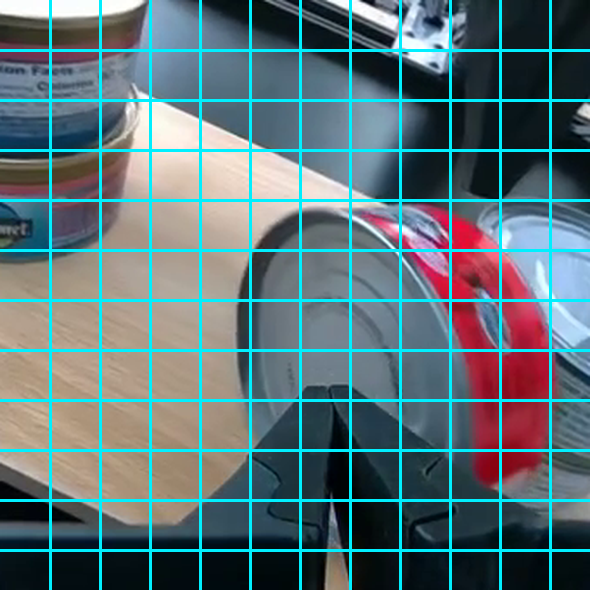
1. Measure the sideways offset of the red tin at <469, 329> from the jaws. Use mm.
25 right
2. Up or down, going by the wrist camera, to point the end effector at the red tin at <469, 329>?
up
